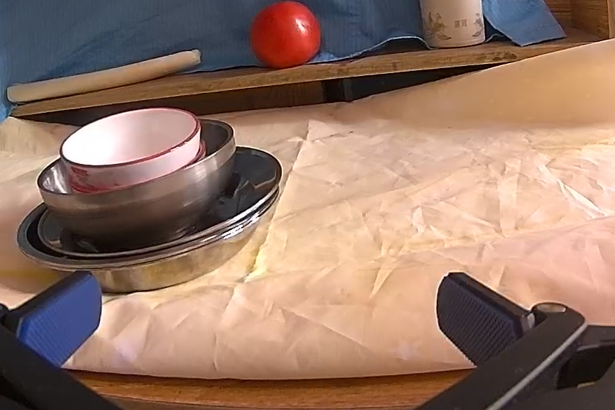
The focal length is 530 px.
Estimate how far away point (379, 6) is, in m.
0.562
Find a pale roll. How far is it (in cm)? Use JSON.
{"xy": [107, 77], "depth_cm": 57.4}
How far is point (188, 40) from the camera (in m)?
0.607
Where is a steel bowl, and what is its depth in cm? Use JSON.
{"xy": [150, 200], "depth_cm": 27.7}
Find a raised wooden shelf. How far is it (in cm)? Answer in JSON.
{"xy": [334, 69], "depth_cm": 50.7}
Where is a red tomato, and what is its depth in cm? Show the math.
Location: (286, 35)
Edge pixels: (250, 35), (320, 35)
Size in pixels = 320 − 250 = 70 px
Actual size ≈ 7.2 cm
Distance from the camera = focal length × actual size ÷ size in pixels = 530 × 7.2 ÷ 70 = 54.5 cm
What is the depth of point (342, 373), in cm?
18.6
